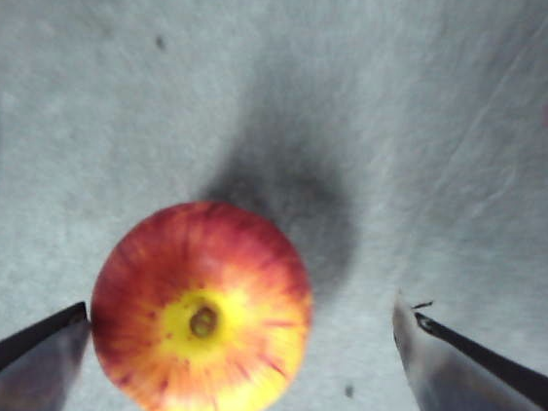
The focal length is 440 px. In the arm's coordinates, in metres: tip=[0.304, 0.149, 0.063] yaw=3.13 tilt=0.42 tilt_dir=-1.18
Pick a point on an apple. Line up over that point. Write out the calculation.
Apple: pixel (202, 297)
Going straight down, the gripper lands at: (245, 315)
Error right in the image ≈ -0.011 m
Error up in the image ≈ 0.007 m
Image right, in the arm's axes = (cos(yaw), sin(yaw)) = (cos(3.13), sin(3.13)) = (-1.000, 0.012)
Image up, in the arm's axes = (-sin(yaw), cos(yaw)) = (-0.012, -1.000)
Move = error right × image right + error up × image up = -0.011 × (-1.000, 0.012) + 0.007 × (-0.012, -1.000) = (0.011, -0.007) m
Goal = tip + move = (0.304, 0.149) + (0.011, -0.007) = (0.315, 0.142) m
Length of the move = √(0.011² + (-0.007)²) = 0.013 m
Lined up already (within 0.02 m)? 0.013 < 0.02, so yes
